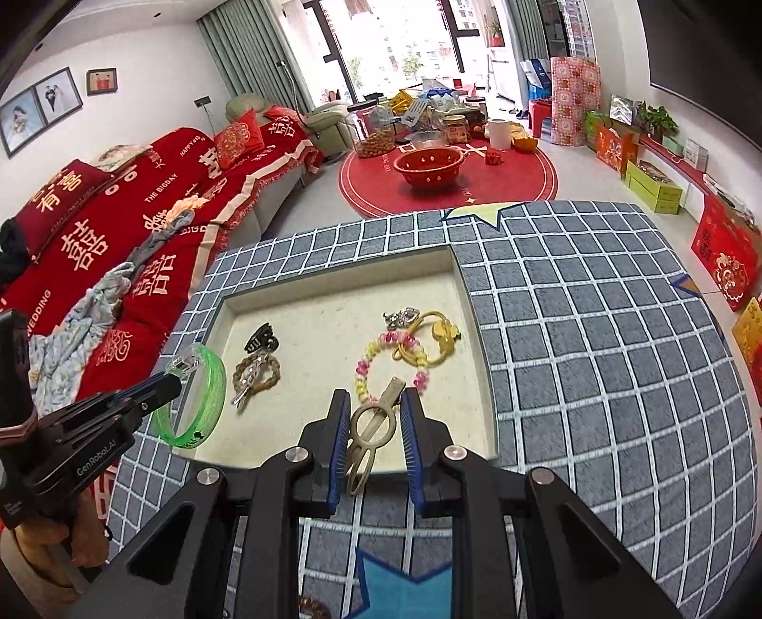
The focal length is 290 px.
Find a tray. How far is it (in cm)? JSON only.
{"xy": [324, 316], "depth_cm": 31.2}
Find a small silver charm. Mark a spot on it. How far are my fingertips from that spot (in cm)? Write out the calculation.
Where the fingertips would meet: pixel (375, 406), depth ≈ 12.9 cm
Small silver charm: pixel (400, 319), depth ≈ 27.5 cm
Forward = object depth - fingertip depth = 27.5 - 12.9 = 14.6 cm
Right of the fingertips ≈ 2.5 cm
Down from the fingertips ≈ -4.2 cm
Total distance = √(forward² + right² + down²) = √(14.6² + 2.5² + (-4.2)²) = 15.4 cm
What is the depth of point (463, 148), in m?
0.811
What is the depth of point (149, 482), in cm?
23.8
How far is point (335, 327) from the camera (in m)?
0.297
